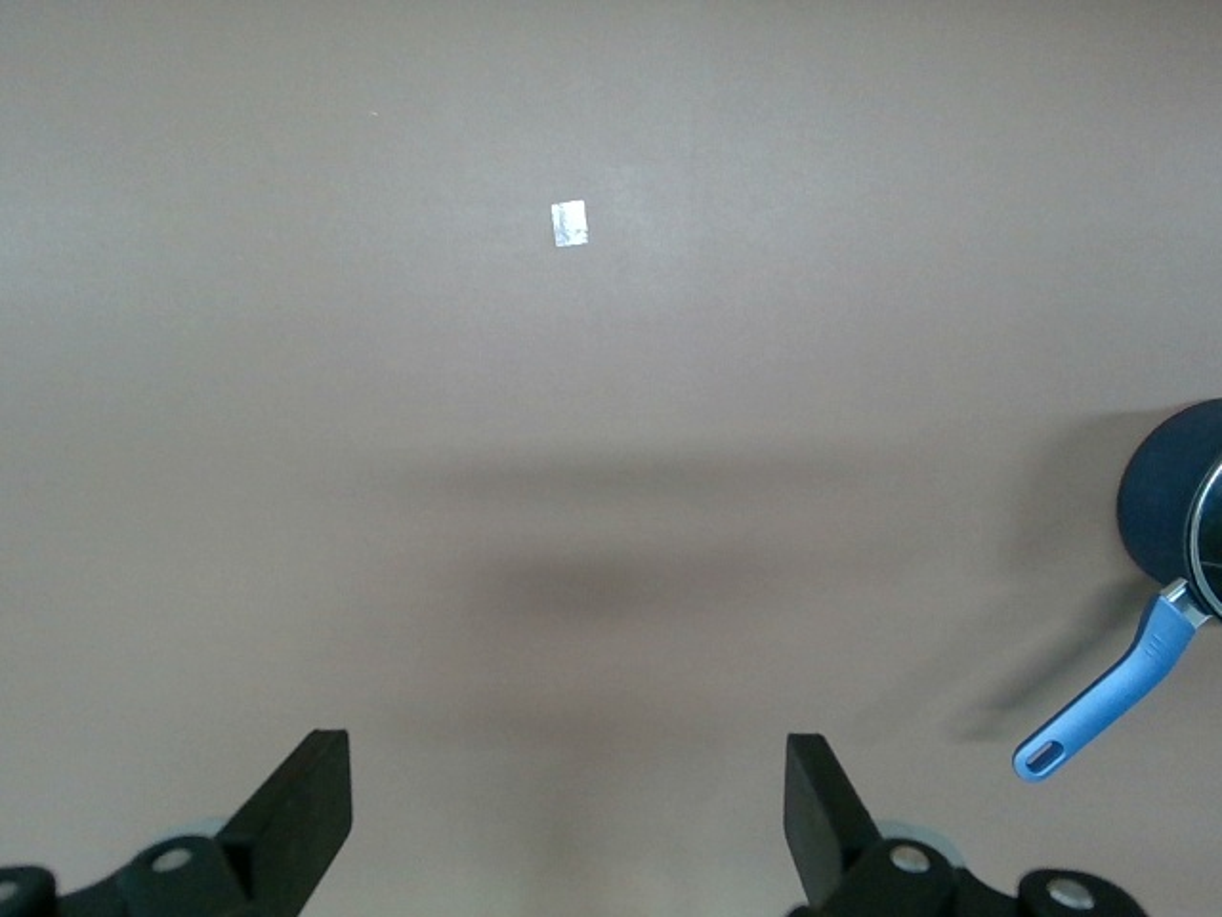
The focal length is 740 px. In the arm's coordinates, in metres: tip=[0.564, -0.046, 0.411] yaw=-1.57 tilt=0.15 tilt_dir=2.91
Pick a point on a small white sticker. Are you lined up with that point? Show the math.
Small white sticker: at (569, 226)
Spot straight below the gripper: (621, 423)
Error right in the image ≈ -0.034 m
Error up in the image ≈ 0.147 m
Image right, in the arm's axes = (cos(yaw), sin(yaw)) = (cos(-1.57), sin(-1.57)) = (0.001, -1.000)
Image up, in the arm's axes = (-sin(yaw), cos(yaw)) = (1.000, 0.001)
Move = error right × image right + error up × image up = -0.034 × (0.001, -1.000) + 0.147 × (1.000, 0.001) = (0.147, 0.034) m
Goal = tip + move = (0.564, -0.046) + (0.147, 0.034) = (0.711, -0.012) m
Distance to move = √(0.147² + 0.034²) = 0.151 m
Lined up (within 0.02 m)? 0.151 ≥ 0.02, so no
